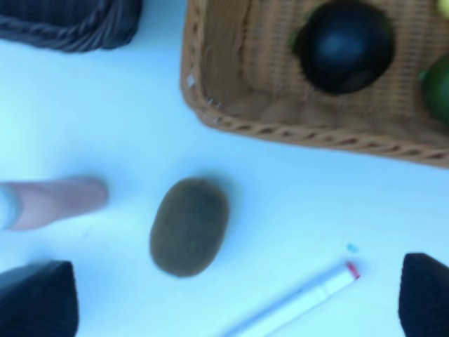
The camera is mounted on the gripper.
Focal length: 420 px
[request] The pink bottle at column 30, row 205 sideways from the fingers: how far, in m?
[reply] Left: 0.115 metres
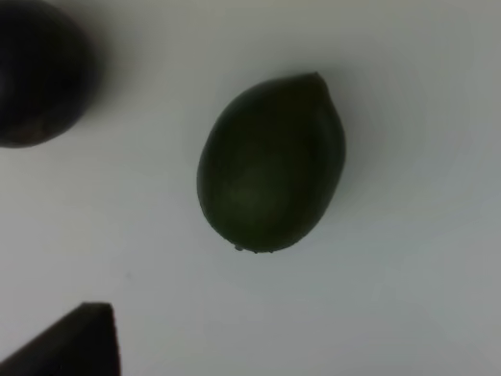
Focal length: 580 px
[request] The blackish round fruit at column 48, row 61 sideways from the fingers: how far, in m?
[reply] Left: 0.105 metres
